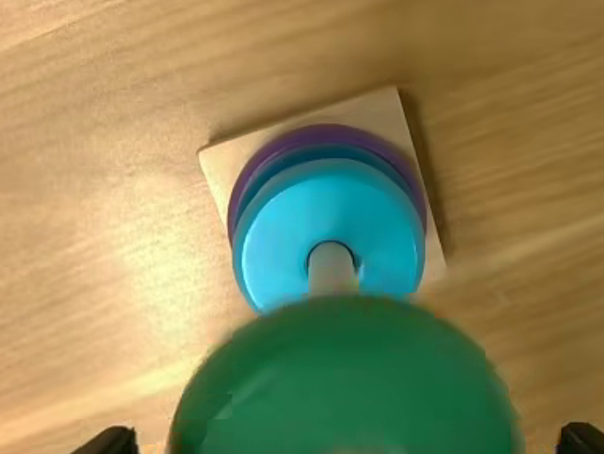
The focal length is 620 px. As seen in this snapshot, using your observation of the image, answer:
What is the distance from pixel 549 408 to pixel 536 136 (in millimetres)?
138

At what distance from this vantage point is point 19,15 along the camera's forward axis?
25.7 centimetres

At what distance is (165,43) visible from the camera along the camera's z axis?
0.847 ft

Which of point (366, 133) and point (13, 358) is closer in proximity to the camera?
point (366, 133)

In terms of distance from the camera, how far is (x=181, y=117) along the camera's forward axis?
0.267m

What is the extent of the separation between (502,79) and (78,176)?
0.187 metres

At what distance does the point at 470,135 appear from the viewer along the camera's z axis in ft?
0.869

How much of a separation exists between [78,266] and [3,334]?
0.052 m

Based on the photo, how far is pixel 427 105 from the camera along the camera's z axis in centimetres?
26.2

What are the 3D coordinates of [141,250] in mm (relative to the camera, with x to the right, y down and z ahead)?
(-72, 11, 284)

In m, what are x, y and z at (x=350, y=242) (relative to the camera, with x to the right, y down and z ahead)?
(0.015, 0.005, 0.196)

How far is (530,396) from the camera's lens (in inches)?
11.84

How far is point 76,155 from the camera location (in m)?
0.273

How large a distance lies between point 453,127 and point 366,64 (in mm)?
46

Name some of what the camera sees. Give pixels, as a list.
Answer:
- light blue ring (279, 233)
- dark blue ring (329, 154)

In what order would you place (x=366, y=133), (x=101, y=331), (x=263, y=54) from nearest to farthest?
(x=366, y=133)
(x=263, y=54)
(x=101, y=331)

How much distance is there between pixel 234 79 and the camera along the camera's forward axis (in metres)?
0.261
